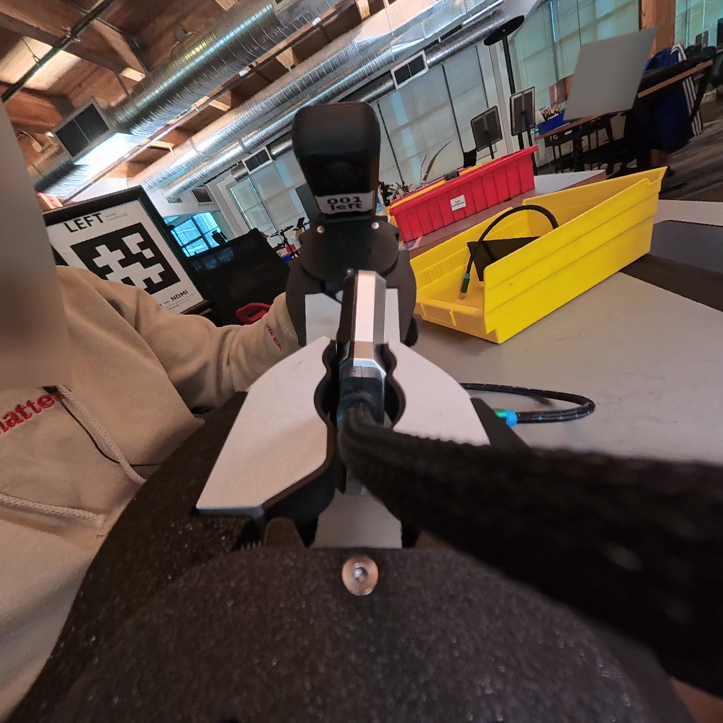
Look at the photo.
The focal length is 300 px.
the yellow bin near (548, 258) depth from viewpoint = 35 centimeters.
camera-to-switch near (364, 312) distance = 12 centimeters.
farther from camera (pixel (197, 506) vs pixel (700, 460)) = Pixel (700, 460).
nearer item, pixel (62, 461) vs pixel (9, 4) = Pixel (62, 461).
depth reading for pixel (651, 13) = 279 centimeters.
